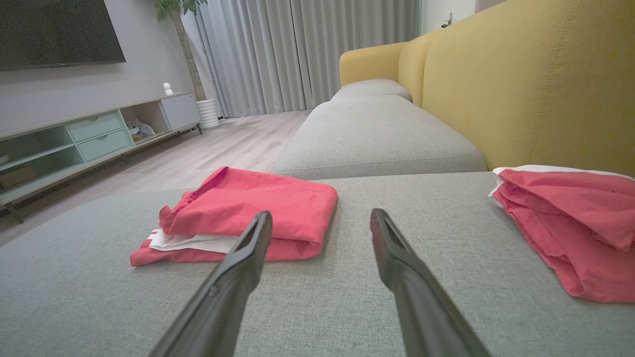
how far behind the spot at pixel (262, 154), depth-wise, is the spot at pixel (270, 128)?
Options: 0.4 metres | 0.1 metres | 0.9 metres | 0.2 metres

0.9 metres

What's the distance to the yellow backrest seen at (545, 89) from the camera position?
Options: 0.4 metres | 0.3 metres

0.4 metres

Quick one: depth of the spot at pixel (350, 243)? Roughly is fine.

0.3 metres.

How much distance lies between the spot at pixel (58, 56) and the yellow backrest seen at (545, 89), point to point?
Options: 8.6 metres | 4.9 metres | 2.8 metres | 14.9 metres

2.8 metres

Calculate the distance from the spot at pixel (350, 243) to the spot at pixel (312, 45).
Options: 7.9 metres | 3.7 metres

3.7 metres

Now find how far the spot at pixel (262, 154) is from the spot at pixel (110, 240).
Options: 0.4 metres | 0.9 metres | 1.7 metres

1.7 metres

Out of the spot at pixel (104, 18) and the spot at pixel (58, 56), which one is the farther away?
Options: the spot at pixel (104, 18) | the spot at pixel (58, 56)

the spot at pixel (104, 18)

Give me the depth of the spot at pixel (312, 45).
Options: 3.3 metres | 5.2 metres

3.3 metres

